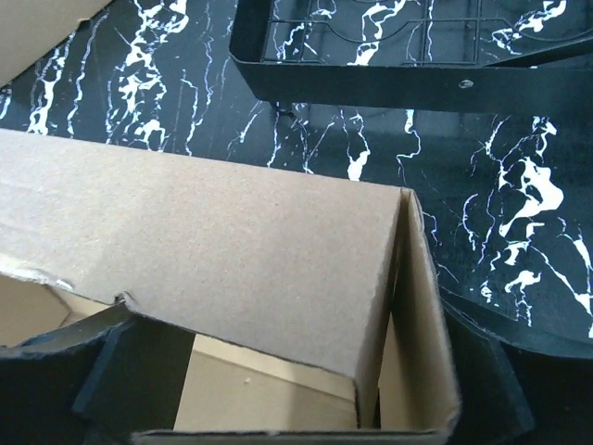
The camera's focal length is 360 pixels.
* **depth reading for the black tray at (372, 79) (cm):** 22.6
* **farther of the point at (283, 149) and the point at (105, 201):** point at (283, 149)
* **depth at the point at (547, 133) (cm):** 25.2
* **the point at (183, 193) observed depth (cm):** 11.4
* **depth to the point at (442, 184) (cm):** 26.0
